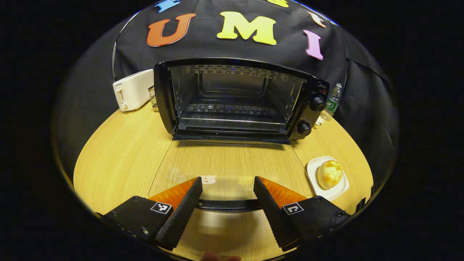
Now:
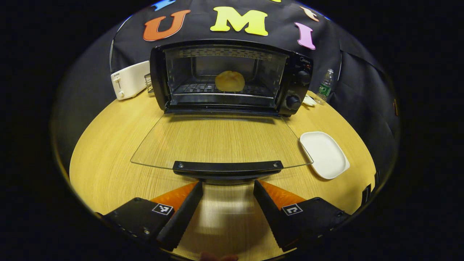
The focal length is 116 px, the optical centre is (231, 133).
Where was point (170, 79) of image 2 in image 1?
[177, 101]
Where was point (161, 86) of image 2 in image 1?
[168, 109]
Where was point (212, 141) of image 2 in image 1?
[224, 171]
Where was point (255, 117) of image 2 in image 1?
[264, 142]
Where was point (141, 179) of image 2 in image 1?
hidden
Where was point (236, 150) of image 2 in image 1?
[247, 180]
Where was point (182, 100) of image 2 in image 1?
[191, 125]
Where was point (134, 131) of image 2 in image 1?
[141, 153]
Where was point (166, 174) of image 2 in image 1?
hidden
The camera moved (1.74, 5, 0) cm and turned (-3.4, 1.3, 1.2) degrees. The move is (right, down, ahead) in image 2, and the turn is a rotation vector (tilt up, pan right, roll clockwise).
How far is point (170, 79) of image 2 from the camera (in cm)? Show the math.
In image 1: (177, 101)
Lens distortion: too large to triangulate
Depth ≈ 20.3 cm
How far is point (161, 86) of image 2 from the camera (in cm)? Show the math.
In image 1: (168, 109)
Lens distortion: too large to triangulate
Depth ≈ 19.0 cm
